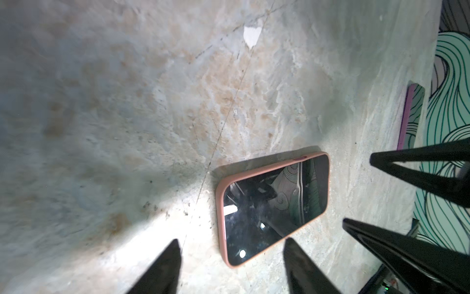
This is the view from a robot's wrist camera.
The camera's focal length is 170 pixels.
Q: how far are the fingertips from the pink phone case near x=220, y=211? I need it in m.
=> 0.035 meters
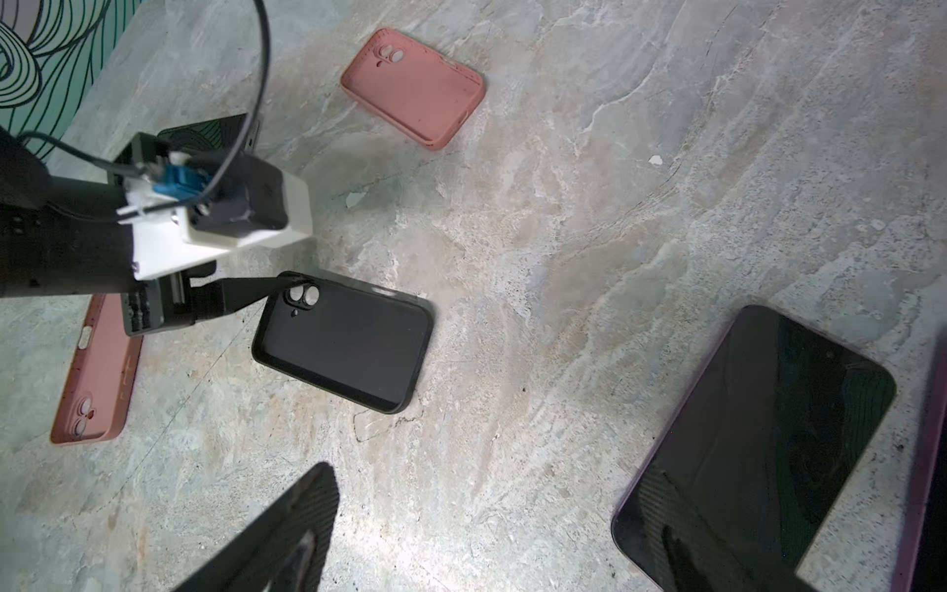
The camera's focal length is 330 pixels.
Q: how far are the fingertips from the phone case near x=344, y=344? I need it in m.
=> 0.200 meters
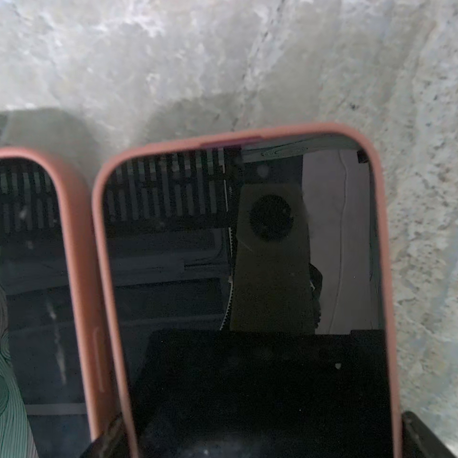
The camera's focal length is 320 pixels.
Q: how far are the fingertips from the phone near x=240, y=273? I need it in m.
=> 0.046 meters
